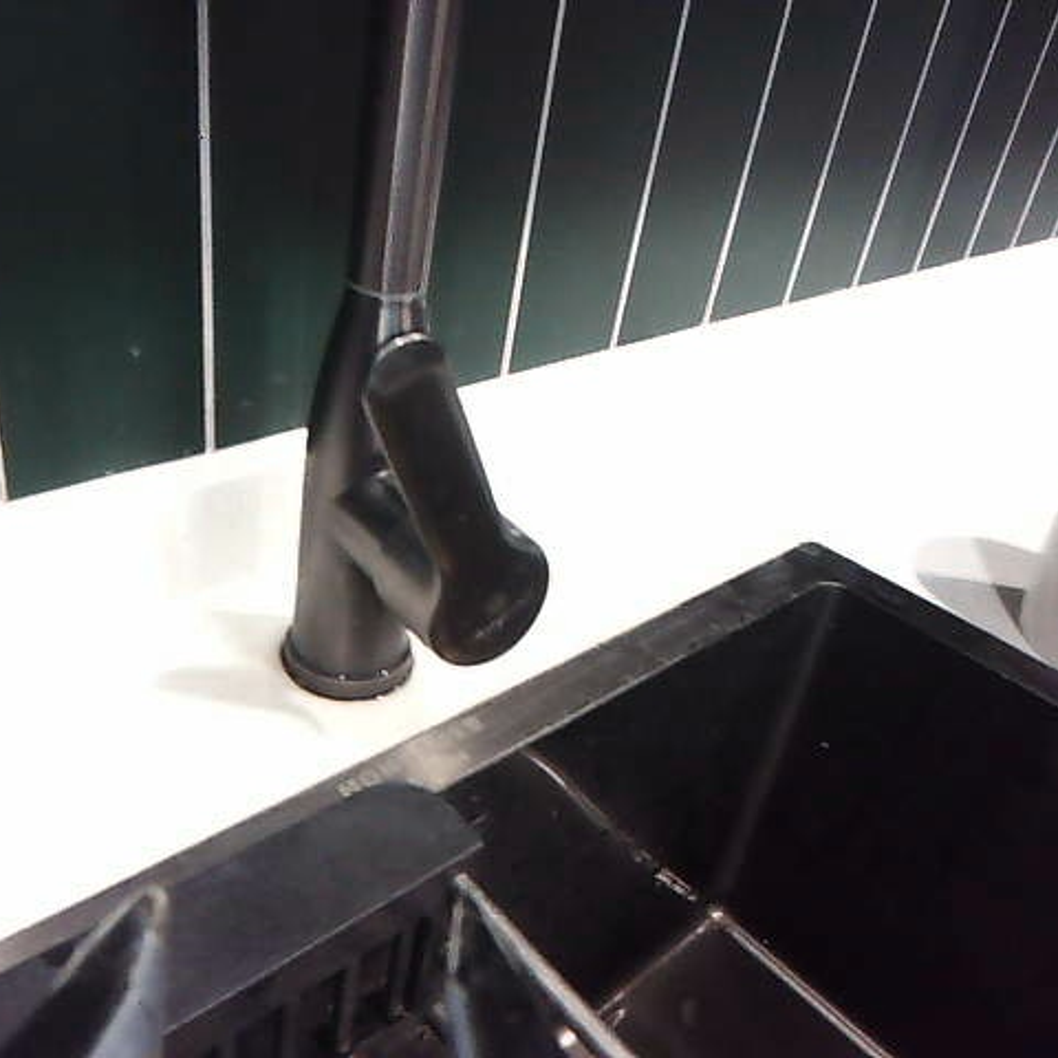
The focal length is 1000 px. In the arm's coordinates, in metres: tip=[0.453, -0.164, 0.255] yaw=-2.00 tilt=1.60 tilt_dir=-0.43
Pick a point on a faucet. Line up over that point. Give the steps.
Faucet: pixel (384, 441)
Spot straight below the gripper: below the image
Error right in the image: about 0.003 m
Error up in the image: about 0.154 m
Image right, in the arm's axes = (cos(yaw), sin(yaw)) = (cos(-2.00), sin(-2.00)) = (-0.416, -0.909)
Image up, in the arm's axes = (-sin(yaw), cos(yaw)) = (0.909, -0.416)
Move = error right * image right + error up * image up = 0.003 * (-0.416, -0.909) + 0.154 * (0.909, -0.416) = (0.139, -0.067) m
New position = tip + move = (0.453, -0.164) + (0.139, -0.067) = (0.592, -0.231) m
Length of the move = sqrt(0.139^2 + (-0.067)^2) = 0.154 m
Lined up before the move (within 0.02 m)? 0.154 >= 0.02, so no
